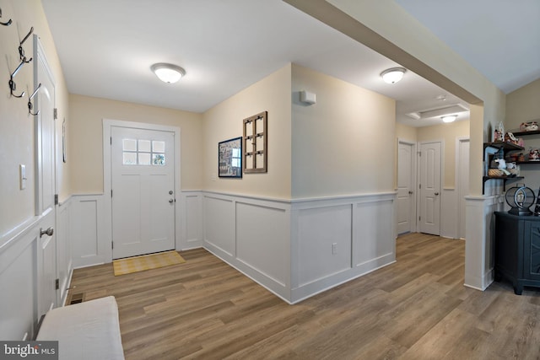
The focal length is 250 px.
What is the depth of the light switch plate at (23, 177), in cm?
122.6
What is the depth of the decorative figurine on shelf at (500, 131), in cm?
295.5
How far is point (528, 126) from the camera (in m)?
3.083
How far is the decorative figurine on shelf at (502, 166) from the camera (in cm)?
292.0
